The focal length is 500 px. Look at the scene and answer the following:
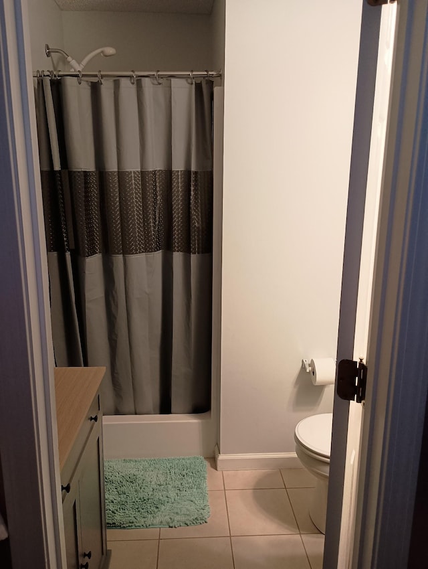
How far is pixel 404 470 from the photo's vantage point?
3.38 ft

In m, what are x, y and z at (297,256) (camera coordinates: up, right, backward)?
(0.14, 0.42, -2.47)

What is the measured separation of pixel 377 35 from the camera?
1.03 m

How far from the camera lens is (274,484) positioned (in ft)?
8.39

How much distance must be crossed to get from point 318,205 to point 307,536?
1524 millimetres

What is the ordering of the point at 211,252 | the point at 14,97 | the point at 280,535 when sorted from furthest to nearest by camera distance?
1. the point at 211,252
2. the point at 280,535
3. the point at 14,97

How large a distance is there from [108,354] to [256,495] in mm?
1059

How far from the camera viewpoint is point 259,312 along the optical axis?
8.29 ft

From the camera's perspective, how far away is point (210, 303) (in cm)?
266

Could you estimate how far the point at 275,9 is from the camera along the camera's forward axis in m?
2.21

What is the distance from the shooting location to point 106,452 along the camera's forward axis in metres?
2.73

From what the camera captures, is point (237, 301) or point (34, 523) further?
point (237, 301)

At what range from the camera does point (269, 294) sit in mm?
2508

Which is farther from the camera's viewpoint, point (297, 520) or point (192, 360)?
point (192, 360)

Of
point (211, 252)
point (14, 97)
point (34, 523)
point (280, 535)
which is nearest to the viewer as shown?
point (14, 97)

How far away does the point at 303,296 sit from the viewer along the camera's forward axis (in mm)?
2525

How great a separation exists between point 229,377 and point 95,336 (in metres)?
0.74

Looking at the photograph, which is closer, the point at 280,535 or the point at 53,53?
the point at 280,535

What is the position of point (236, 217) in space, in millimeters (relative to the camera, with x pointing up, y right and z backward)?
(327, 109, -2408)

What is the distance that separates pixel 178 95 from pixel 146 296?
3.36 feet

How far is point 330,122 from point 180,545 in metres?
2.03

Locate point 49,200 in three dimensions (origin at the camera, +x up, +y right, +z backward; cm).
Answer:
(42, -83, -250)

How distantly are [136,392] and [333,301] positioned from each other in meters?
1.18
